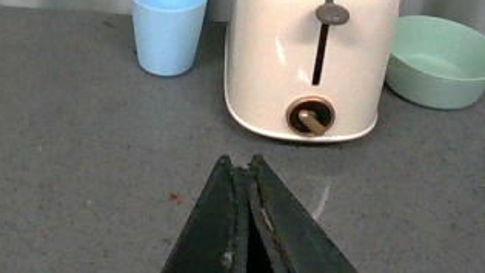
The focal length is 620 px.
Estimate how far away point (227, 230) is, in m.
0.078
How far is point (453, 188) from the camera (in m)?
0.496
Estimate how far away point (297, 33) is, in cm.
46.9
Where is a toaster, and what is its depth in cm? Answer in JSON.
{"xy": [311, 28], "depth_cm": 46.4}
